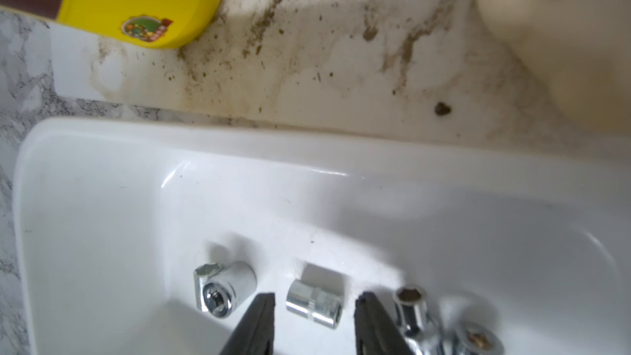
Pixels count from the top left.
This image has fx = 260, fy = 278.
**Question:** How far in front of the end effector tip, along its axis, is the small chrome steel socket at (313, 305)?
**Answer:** About 0.022 m.

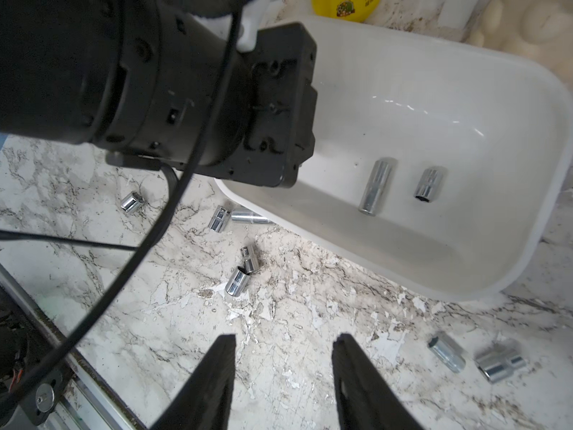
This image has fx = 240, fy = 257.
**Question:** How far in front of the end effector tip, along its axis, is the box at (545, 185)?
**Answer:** About 0.080 m.

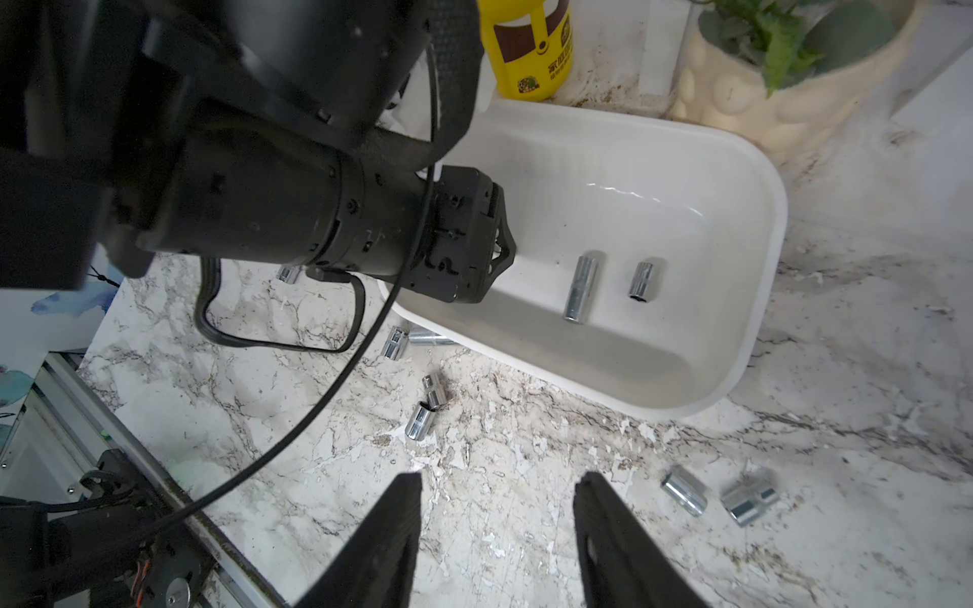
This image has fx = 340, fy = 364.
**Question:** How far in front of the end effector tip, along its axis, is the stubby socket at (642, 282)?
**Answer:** About 0.163 m.

